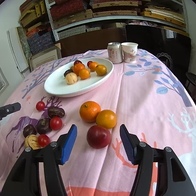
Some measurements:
[INFO] true width of the dark red plum at <99, 137>: 3.9 cm
[INFO] distance between the white plate at <56, 89> and the drink can at <114, 53>: 27.2 cm
[INFO] point-to-point distance the paper cup at <130, 53>–the tablecloth at <143, 98>: 22.3 cm
